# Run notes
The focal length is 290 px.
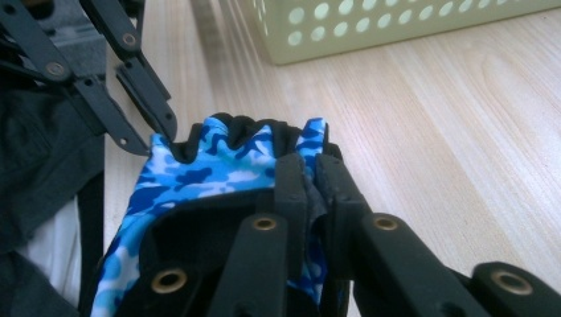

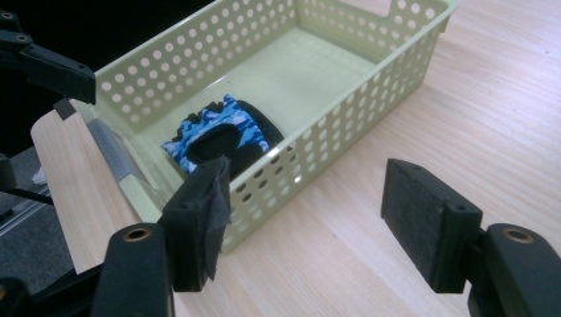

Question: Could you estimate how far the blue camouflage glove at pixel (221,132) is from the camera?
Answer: about 279 mm

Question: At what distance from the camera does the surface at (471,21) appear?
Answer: about 331 mm

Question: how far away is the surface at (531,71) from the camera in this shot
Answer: about 276 mm

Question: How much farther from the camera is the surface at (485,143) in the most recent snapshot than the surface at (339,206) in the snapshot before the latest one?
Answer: 172 mm

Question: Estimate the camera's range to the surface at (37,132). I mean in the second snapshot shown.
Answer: about 381 mm

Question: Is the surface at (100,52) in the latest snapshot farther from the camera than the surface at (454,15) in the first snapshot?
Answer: yes

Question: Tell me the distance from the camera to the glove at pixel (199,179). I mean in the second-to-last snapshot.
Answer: about 101 mm

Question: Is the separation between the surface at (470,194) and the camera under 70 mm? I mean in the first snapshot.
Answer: no

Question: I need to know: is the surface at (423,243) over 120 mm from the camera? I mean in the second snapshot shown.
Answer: no

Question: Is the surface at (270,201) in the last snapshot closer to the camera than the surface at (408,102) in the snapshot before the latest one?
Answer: no

